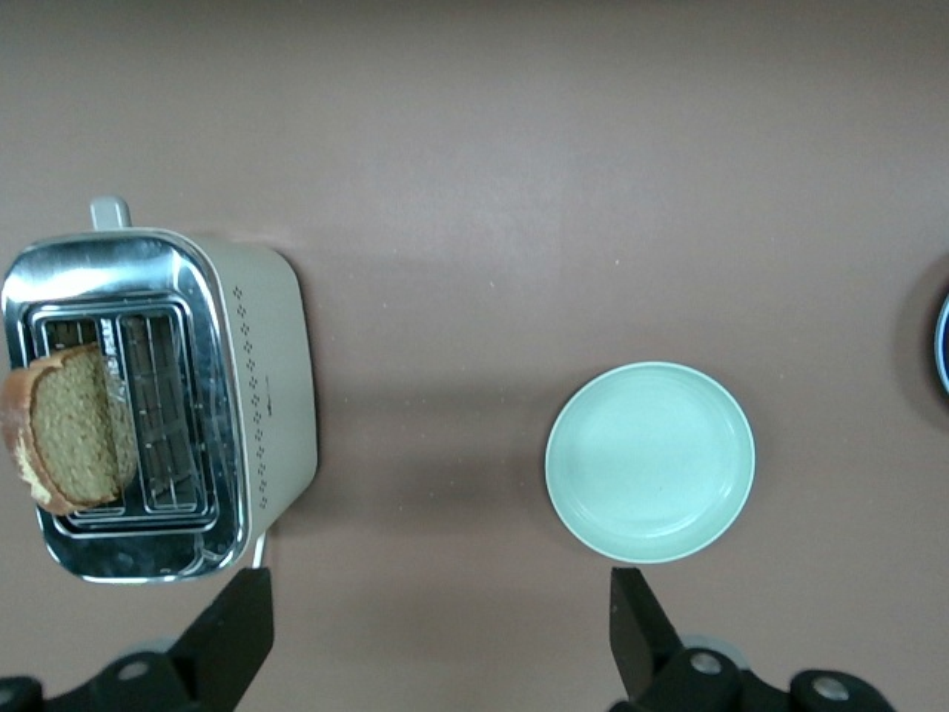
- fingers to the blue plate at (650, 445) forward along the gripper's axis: 15.5 in
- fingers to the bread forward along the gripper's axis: 8.0 in
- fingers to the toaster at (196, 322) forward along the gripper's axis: 8.7 in
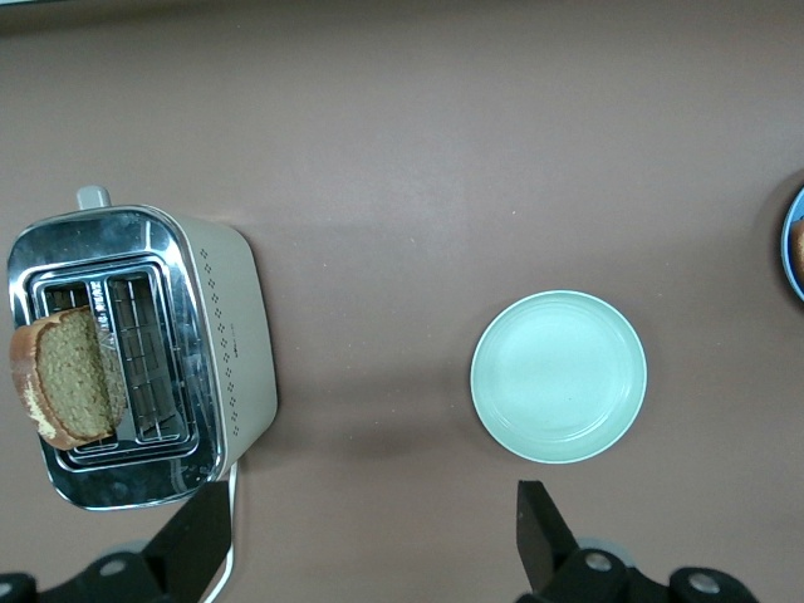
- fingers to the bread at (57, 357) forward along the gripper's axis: 7.8 in
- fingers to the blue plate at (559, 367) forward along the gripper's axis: 15.6 in
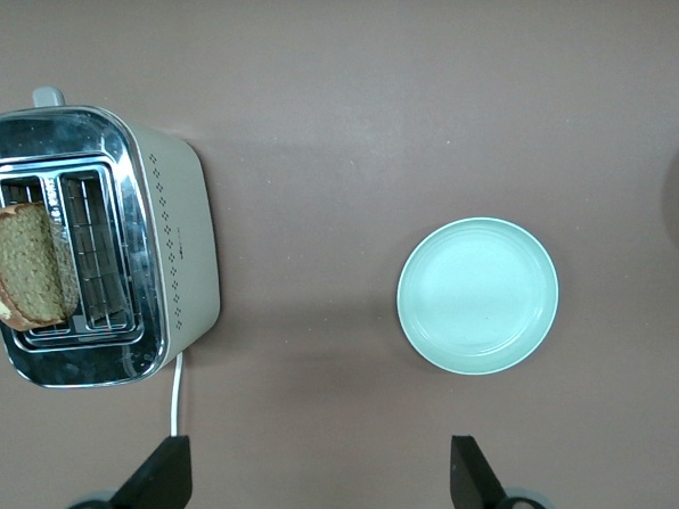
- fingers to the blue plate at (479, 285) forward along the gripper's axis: 15.7 in
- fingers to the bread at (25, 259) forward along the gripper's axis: 8.1 in
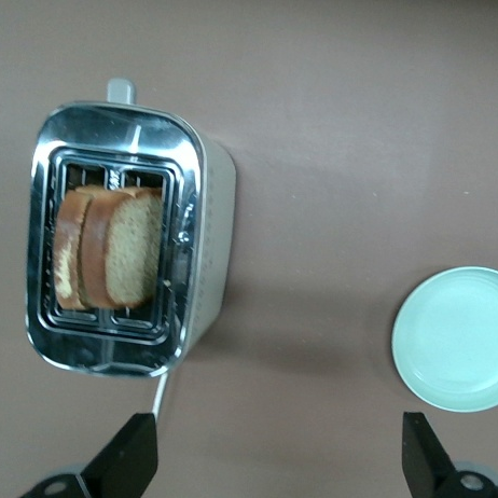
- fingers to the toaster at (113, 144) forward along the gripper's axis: 8.1 in
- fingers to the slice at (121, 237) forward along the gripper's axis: 7.2 in
